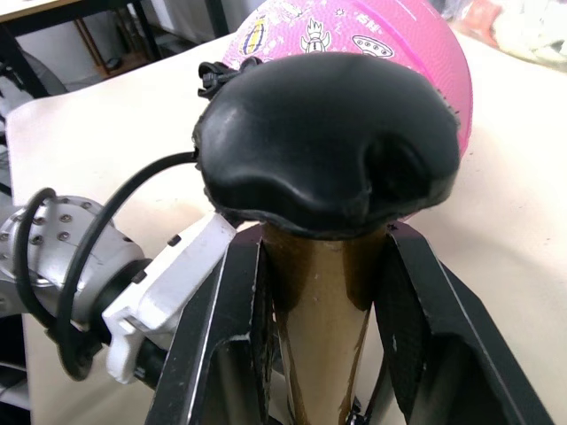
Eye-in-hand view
Relative to the surface at 113,343, the surface at 535,221 is further back by 96 millimeters.
Relative to the surface at 342,395, the surface at 75,306 is further back by 50 millimeters.
Relative to the surface at 240,282, the surface at 186,269 is further back by 74 millimeters.
From the look of it, the surface at 20,227 is 166 millimeters from the camera.
The surface at 75,306 lies at a distance from the surface at 113,343 of about 27 millimeters.
The surface at 240,282 lies at a distance from the surface at 535,221 of about 262 millimeters.
